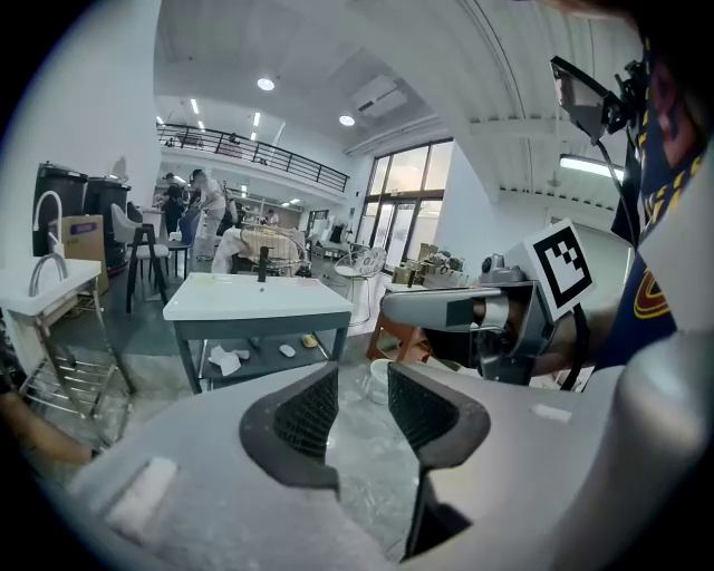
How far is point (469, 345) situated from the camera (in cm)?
15.6

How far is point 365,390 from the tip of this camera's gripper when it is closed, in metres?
1.359

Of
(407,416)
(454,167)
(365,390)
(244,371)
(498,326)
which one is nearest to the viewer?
(407,416)

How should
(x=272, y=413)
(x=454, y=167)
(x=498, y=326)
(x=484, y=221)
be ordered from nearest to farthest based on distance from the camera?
(x=272, y=413) < (x=498, y=326) < (x=484, y=221) < (x=454, y=167)

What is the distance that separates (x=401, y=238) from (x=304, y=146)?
4.866 meters

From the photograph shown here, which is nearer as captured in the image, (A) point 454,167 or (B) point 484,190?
(B) point 484,190

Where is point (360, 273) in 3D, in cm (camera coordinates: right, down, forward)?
(3.3, -6.6, 174.0)

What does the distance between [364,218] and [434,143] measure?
137.71 inches

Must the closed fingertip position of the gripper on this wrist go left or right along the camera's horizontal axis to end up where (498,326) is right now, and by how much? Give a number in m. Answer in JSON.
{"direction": "right", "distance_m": 0.109}

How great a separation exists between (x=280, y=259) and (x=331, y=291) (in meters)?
0.808

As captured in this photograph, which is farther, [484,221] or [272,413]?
[484,221]

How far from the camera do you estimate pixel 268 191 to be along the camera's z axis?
17.244 ft

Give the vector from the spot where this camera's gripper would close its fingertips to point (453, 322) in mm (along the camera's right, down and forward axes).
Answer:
(68, -19, 10)

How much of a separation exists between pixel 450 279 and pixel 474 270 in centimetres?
57.9

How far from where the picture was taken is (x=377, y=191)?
18.684ft

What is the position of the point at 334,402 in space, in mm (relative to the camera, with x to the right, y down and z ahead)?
(-15, 76, 90)

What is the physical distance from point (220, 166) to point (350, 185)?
15.933 ft

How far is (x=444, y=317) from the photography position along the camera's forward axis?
123mm

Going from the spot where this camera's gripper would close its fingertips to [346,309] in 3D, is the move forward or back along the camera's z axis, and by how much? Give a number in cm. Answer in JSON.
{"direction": "forward", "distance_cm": 62.9}

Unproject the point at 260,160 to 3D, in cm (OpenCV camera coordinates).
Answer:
(-333.4, -412.8, 454.6)

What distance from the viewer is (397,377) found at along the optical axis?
0.290ft

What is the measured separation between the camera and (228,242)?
1.156 meters

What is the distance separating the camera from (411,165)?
4.599 m

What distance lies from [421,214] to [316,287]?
445.1cm

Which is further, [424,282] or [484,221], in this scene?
[424,282]

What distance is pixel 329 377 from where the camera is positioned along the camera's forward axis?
0.283 ft

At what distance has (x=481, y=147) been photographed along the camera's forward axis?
1519 millimetres
